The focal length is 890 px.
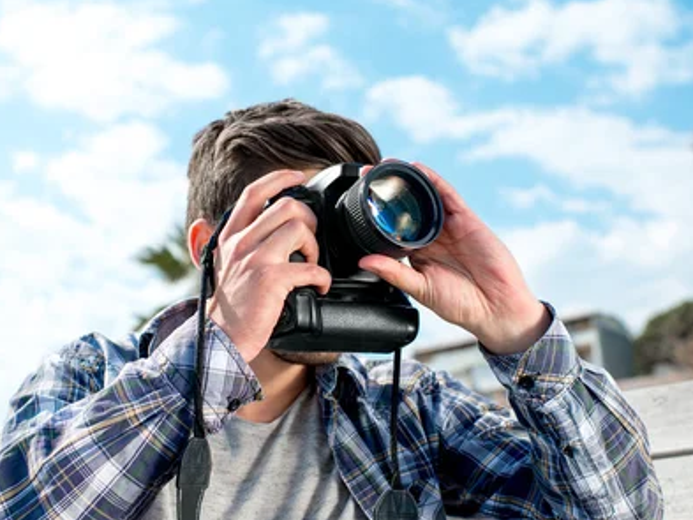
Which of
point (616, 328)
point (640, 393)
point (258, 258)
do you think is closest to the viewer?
point (258, 258)

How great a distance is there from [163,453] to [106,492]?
0.08m

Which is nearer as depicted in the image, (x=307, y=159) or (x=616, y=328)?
(x=307, y=159)

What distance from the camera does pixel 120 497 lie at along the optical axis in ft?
3.38

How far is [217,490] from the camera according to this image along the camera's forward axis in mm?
1201

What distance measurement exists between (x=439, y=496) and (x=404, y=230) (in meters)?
0.42

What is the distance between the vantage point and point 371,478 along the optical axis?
1.23 metres

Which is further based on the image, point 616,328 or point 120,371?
point 616,328

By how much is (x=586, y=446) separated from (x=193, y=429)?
0.50m

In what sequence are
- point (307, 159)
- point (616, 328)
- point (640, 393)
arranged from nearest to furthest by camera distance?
point (307, 159)
point (640, 393)
point (616, 328)

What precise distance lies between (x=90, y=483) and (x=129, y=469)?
0.15 ft

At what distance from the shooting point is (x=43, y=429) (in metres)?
1.06

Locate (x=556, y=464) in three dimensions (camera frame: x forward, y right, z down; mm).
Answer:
(1161, 277, 270)

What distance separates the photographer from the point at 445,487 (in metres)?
1.37

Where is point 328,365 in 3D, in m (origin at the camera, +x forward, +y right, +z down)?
(1.28, -0.03, 0.15)

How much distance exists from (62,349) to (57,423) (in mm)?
219

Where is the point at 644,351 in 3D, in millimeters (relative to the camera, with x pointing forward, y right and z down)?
(19165, 6472, 1991)

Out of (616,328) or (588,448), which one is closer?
(588,448)

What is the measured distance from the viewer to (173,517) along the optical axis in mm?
1161

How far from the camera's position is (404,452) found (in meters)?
1.30

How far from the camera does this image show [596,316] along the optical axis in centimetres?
1735

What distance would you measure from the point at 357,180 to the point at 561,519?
1.78ft

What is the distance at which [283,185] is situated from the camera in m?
1.13
